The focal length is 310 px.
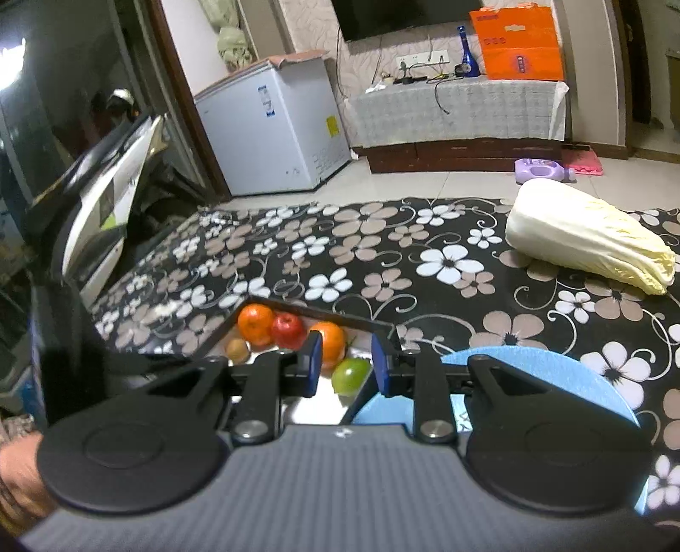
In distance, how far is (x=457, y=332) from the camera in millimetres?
269

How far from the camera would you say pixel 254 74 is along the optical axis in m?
1.561

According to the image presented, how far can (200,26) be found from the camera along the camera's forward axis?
5.799 feet

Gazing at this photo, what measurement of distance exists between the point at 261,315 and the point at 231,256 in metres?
0.244

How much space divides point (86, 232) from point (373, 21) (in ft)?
6.419

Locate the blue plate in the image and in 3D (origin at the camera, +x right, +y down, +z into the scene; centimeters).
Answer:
(552, 364), at (14.6, 7.3, 17.9)

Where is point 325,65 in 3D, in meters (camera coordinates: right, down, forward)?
(-0.139, -1.371, 1.907)

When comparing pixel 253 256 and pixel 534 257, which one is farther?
pixel 253 256

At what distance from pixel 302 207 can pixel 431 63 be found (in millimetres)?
1680

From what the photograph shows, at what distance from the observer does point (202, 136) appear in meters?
2.047

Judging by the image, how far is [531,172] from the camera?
4.220 ft

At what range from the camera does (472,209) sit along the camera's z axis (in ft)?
1.409

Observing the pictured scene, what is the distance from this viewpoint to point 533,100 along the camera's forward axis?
118.4cm

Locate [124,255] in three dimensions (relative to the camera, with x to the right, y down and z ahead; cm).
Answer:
(-87.3, -2.3, 103.0)

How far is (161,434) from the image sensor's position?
0.047m

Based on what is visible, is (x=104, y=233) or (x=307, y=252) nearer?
(x=307, y=252)

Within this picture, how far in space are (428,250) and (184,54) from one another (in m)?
2.415

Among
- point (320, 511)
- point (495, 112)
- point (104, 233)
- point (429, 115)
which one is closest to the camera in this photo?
point (320, 511)
